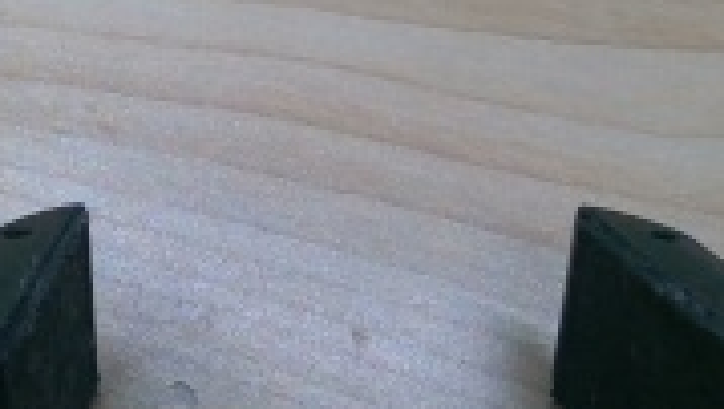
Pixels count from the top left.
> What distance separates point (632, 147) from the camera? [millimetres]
In this image, the depth of point (632, 147) is roughly 132 mm.
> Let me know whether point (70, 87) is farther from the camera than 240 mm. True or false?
False.
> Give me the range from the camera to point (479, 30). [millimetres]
Point (479, 30) has a depth from the camera of 141 mm.
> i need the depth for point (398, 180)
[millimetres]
Judging by eye, point (398, 180) is 125 mm from the camera.
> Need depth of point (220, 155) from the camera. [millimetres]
From the viewpoint of this photo, point (220, 155) is 123 mm away.
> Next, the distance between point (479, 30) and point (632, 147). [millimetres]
The distance from point (479, 30) to point (632, 147) is 29 mm.
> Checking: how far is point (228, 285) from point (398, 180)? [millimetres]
From point (228, 285) to point (398, 180) it is 29 mm.
